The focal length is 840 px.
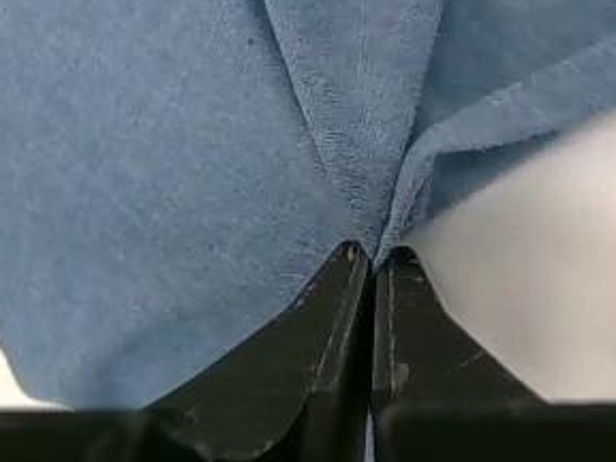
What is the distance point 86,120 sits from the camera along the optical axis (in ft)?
0.725

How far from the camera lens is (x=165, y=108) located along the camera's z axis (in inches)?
8.20

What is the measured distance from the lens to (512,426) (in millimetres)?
33

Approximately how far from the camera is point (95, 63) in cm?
22.2

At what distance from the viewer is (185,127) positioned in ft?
0.672

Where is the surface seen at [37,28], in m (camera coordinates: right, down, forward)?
(-0.073, -0.055, 0.233)

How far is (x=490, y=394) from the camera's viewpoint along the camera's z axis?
81mm

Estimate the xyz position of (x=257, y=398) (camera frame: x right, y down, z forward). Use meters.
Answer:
(-0.005, 0.016, 0.083)

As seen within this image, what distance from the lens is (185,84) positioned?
206 millimetres

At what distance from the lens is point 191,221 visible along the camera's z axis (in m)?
0.203

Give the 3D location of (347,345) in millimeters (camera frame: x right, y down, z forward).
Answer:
(5, 14, 104)

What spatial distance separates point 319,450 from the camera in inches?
3.23
